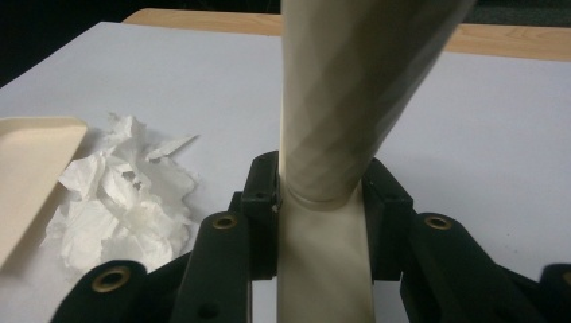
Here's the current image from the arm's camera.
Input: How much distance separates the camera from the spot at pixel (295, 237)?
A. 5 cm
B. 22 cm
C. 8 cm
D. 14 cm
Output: C
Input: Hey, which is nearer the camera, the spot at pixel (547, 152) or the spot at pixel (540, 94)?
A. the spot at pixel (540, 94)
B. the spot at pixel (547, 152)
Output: B
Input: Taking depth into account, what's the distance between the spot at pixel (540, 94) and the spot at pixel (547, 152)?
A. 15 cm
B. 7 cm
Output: B
